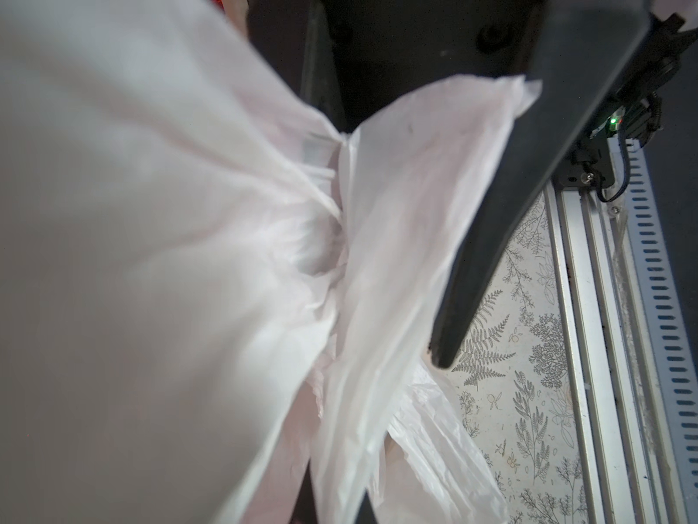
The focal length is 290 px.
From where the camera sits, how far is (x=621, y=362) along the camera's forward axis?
359 mm

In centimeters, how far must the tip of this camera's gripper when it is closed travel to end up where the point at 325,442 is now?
1.5

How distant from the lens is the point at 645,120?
0.432 metres

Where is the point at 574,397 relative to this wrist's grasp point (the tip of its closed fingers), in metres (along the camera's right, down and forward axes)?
(0.270, 0.094, 0.259)

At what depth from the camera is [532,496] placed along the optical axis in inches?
12.68

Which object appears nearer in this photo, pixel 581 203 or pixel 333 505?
pixel 333 505

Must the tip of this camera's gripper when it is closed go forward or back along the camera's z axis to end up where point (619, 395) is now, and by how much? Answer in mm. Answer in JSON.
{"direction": "forward", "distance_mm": 259}

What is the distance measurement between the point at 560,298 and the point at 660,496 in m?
0.210

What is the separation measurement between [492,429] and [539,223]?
0.835 ft

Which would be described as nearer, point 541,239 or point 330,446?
point 330,446

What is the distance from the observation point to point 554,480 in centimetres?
32.6

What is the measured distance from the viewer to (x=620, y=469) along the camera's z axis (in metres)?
0.328

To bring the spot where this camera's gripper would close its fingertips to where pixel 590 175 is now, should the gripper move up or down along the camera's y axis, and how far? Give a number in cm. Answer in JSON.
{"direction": "up", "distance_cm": 16.0}

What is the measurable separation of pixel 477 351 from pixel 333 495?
0.345m

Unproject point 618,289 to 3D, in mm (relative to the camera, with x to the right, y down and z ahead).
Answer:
(332, 33, 378)

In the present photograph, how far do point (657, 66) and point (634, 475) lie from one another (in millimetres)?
400

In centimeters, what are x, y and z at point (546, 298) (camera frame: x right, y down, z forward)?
(24.8, 4.4, 38.1)

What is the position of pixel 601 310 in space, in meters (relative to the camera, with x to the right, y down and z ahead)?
(0.314, 0.057, 0.379)

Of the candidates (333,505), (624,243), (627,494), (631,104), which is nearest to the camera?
(333,505)

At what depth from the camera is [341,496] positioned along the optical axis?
0.208ft

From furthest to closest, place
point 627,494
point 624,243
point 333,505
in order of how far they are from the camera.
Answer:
point 624,243
point 627,494
point 333,505

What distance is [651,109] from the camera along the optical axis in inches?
16.96

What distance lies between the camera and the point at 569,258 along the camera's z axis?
1.297 ft

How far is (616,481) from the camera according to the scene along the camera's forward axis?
1.065 feet

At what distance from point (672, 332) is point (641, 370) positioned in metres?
0.059

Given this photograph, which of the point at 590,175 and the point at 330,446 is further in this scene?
the point at 590,175

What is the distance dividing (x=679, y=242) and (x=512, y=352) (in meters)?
0.252
